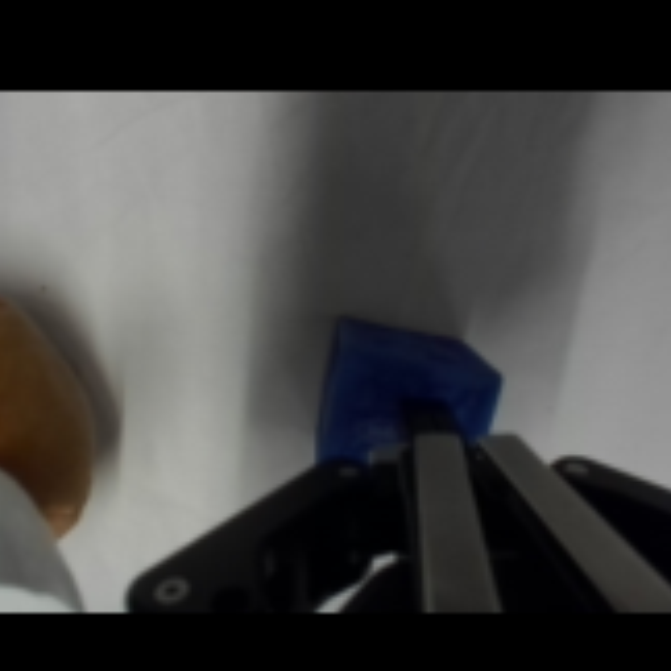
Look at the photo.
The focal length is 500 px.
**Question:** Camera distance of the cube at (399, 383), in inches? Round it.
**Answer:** 6 inches

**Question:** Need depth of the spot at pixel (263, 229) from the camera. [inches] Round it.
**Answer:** 8 inches

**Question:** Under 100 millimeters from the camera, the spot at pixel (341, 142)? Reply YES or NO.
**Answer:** NO

